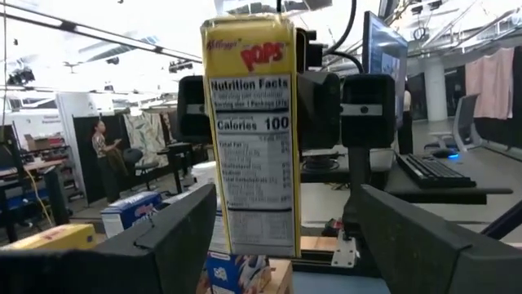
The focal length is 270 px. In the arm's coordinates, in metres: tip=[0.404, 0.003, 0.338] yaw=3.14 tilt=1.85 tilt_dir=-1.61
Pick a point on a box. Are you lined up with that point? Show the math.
Box: at (254, 147)
Spot straight below the gripper: (287, 195)
Error right in the picture ≈ -0.012 m
Error up in the picture ≈ 0.014 m
Picture right, in the arm's axes = (cos(yaw), sin(yaw)) = (cos(3.14), sin(3.14)) = (-1.000, 0.002)
Picture up, in the arm's axes = (-sin(yaw), cos(yaw)) = (-0.002, -1.000)
Move = error right · picture right + error up · picture up = -0.012 · (-1.000, 0.002) + 0.014 · (-0.002, -1.000) = (0.012, -0.014) m
Goal = tip + move = (0.404, 0.003) + (0.012, -0.014) = (0.416, -0.011) m
Distance to move = √(0.012² + (-0.014)²) = 0.018 m
Lined up (within 0.02 m)? 0.018 < 0.02, so yes
